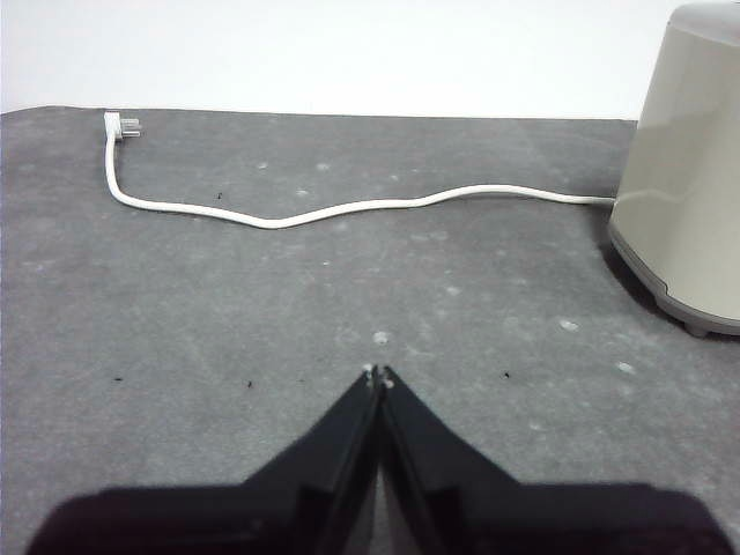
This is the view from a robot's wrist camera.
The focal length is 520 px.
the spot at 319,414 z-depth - 10.8in
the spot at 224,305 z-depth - 13.8in
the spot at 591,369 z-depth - 12.2in
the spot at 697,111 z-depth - 12.0in
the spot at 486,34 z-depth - 27.3in
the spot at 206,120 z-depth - 26.8in
